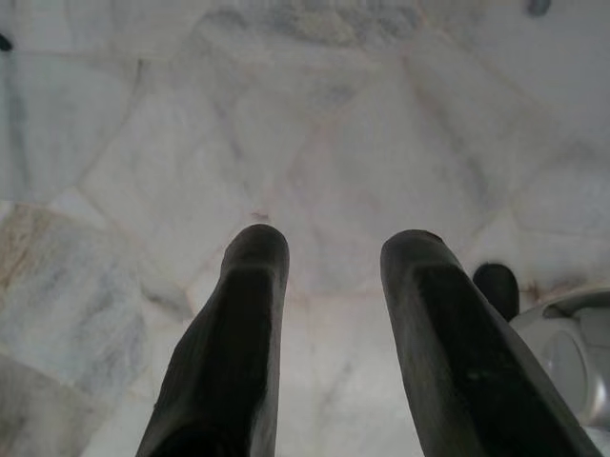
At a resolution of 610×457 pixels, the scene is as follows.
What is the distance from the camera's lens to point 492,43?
598mm

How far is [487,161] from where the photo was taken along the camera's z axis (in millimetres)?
599

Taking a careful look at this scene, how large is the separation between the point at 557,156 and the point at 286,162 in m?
0.419

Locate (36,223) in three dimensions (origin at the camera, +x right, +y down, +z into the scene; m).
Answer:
(-0.524, -0.009, 0.751)

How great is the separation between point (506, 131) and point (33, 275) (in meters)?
0.880

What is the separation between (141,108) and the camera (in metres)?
0.717

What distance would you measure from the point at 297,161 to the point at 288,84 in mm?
133

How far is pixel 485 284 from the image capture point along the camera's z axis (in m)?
0.592

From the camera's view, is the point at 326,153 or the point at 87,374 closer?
the point at 326,153

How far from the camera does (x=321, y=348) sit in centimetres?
64.2

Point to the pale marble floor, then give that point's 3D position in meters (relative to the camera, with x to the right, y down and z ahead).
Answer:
(192,143), at (-0.203, -0.150, 0.689)

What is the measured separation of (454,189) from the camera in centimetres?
60.8

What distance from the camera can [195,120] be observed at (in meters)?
0.689

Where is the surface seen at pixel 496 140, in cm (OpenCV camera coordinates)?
(29.3, -13.5, 59.7)

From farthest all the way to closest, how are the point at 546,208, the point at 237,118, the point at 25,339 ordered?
the point at 25,339 → the point at 237,118 → the point at 546,208

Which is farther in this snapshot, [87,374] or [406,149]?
[87,374]

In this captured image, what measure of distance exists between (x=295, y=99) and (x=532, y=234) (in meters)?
0.432

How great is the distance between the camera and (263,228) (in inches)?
4.19
